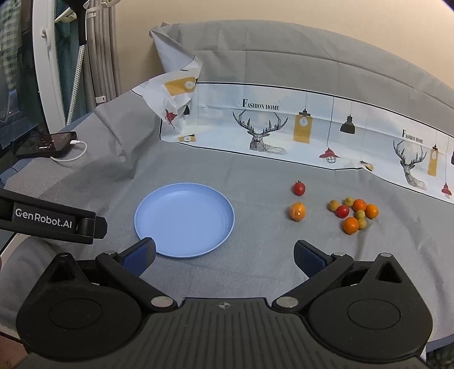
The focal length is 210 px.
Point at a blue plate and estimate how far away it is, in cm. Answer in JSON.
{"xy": [188, 219], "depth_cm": 41.6}
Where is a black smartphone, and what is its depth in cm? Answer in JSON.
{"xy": [54, 145], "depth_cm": 31.3}
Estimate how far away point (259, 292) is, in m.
0.309
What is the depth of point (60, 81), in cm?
69.6
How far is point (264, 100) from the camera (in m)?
0.663
